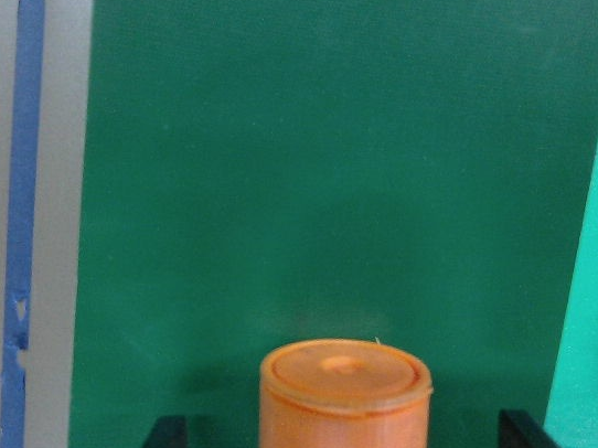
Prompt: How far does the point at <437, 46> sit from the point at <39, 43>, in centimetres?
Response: 15.2 cm

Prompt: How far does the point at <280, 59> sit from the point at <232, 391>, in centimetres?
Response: 9.8 cm

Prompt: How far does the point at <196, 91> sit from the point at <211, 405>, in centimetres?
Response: 9.2 cm

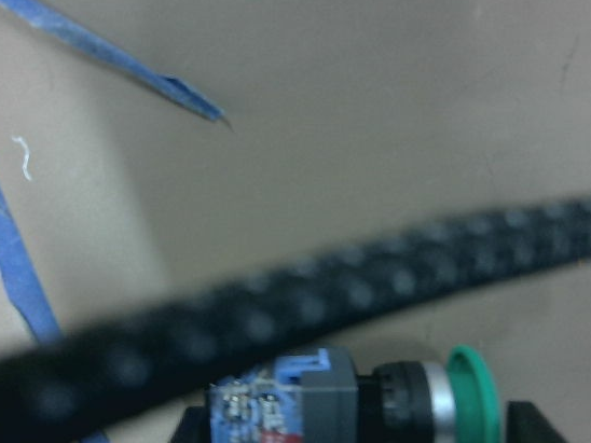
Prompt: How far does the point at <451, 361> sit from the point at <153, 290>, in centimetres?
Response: 9.3 cm

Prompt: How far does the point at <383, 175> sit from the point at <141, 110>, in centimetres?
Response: 7.2 cm

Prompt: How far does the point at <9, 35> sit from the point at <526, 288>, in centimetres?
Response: 16.9 cm

